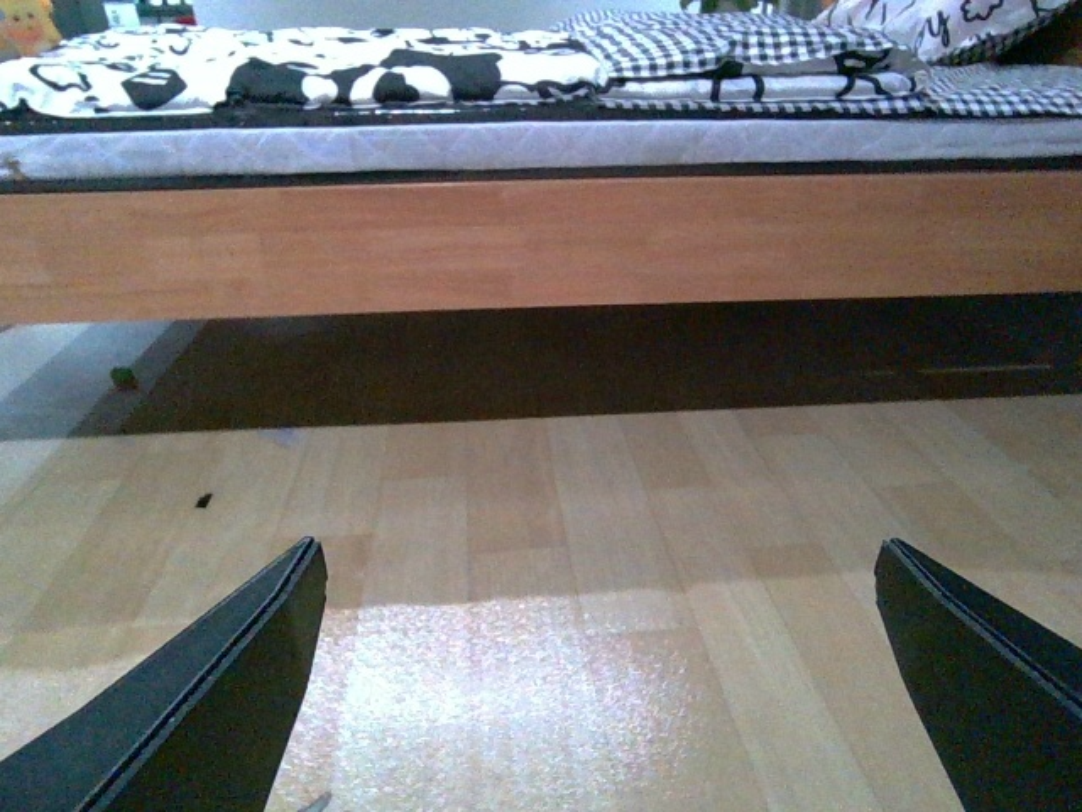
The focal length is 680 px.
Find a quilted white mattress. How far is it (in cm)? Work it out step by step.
Location: (685, 142)
Edges: (540, 122), (541, 167)
Span in pixels = √((541 - 540)² + (167 - 122)²) = 45 px
True span ≈ 5.4 cm
Distance = focal length · true span / span in pixels = 680 · 5.4 / 45 = 81.6 cm
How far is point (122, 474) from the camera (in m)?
1.04
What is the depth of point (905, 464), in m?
1.06
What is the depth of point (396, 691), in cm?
71.3
